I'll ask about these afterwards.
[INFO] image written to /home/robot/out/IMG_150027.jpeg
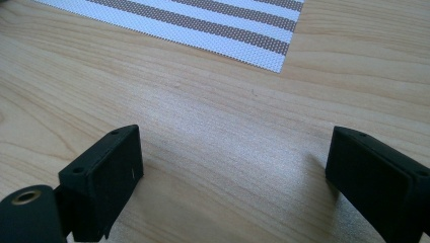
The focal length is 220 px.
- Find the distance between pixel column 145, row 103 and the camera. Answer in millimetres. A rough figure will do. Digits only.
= 118
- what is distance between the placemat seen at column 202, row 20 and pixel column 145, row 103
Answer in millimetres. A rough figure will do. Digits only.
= 73
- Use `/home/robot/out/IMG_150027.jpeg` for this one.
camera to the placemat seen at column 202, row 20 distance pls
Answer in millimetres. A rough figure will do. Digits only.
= 149
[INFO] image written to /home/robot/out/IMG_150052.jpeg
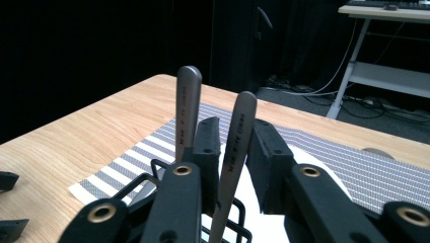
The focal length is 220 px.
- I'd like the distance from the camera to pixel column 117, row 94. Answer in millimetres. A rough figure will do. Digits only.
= 533
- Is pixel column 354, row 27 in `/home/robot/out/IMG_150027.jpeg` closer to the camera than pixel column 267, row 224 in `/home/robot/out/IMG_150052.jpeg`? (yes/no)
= yes
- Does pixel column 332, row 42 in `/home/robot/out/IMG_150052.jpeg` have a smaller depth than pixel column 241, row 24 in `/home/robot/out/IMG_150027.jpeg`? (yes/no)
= no
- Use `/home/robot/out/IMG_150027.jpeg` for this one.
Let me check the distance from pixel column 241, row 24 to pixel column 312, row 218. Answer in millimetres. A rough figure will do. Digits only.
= 122
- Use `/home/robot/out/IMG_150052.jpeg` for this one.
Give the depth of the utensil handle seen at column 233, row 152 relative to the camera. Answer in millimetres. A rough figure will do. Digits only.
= 89
